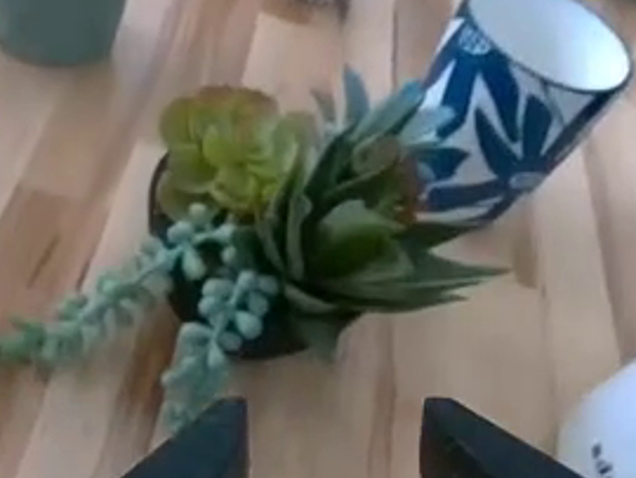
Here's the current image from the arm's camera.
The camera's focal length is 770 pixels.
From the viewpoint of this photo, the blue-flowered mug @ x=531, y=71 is 32 cm away.
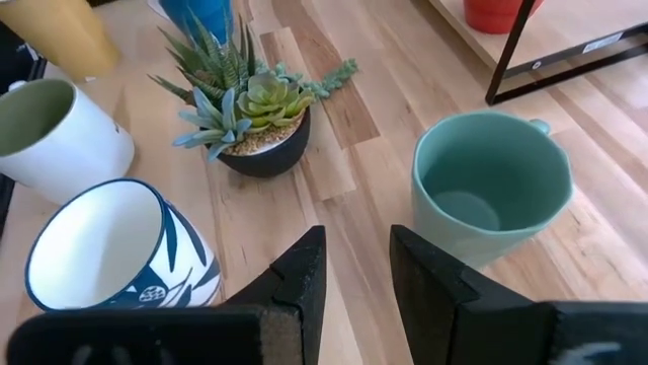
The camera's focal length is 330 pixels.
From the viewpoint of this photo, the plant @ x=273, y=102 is 27 cm away.
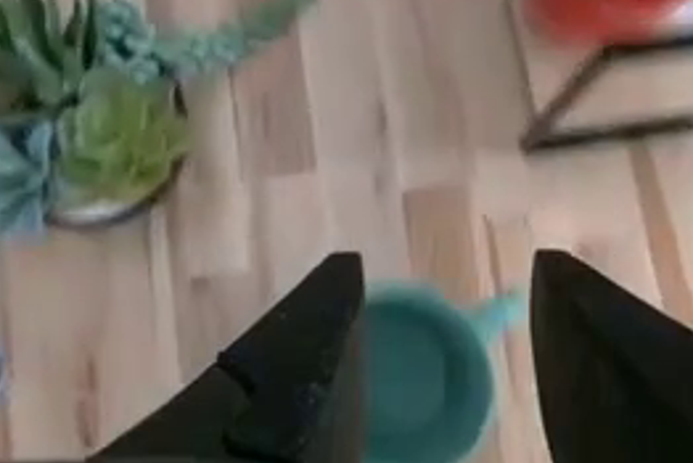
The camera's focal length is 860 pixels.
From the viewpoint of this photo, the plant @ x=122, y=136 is 41 cm away.
